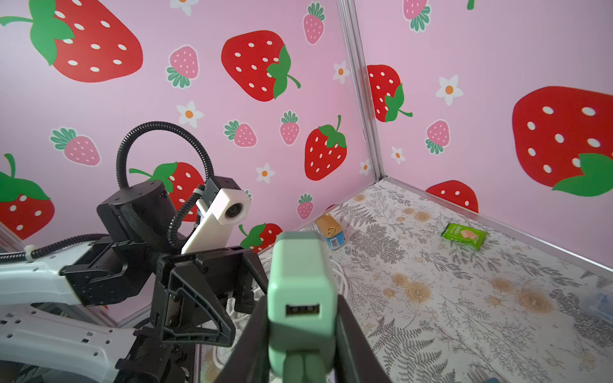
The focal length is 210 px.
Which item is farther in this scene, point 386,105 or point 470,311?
point 386,105

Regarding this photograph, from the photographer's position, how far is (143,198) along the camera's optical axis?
24.5cm

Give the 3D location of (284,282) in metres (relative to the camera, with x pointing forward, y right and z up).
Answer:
(0.076, -0.006, -0.032)

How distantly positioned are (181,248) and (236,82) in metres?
0.475

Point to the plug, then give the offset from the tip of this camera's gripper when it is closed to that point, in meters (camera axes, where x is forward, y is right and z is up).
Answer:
(300, 291), offset (-0.019, 0.000, 0.016)

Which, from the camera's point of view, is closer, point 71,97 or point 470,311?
point 470,311

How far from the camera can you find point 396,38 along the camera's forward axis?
55.3 centimetres

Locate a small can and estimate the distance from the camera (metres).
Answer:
(329, 232), 0.600 metres

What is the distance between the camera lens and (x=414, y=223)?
0.583 m

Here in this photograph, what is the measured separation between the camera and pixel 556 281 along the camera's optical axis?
1.213 feet

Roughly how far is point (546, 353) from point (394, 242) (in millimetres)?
286

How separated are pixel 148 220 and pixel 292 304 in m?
0.249

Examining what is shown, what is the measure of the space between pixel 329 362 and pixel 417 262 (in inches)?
19.27

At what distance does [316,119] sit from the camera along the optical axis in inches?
27.97

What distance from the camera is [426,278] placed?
17.80 inches

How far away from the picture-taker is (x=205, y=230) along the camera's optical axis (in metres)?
0.236

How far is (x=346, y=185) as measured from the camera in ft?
2.739

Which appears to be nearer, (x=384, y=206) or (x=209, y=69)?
(x=209, y=69)

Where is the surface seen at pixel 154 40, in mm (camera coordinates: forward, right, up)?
(503, -347, 321)
